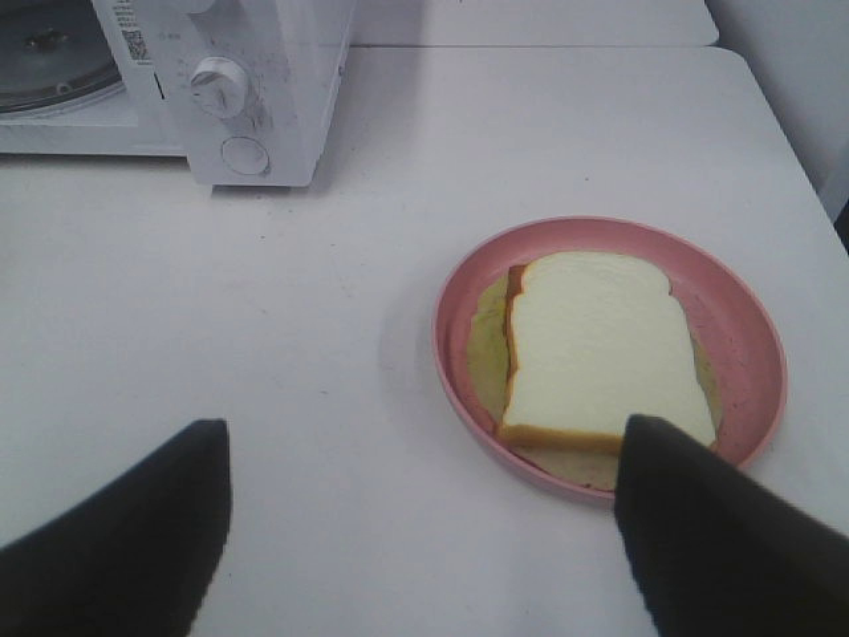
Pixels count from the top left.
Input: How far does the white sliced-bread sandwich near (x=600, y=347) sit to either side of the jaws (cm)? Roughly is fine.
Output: Right by 10 centimetres.
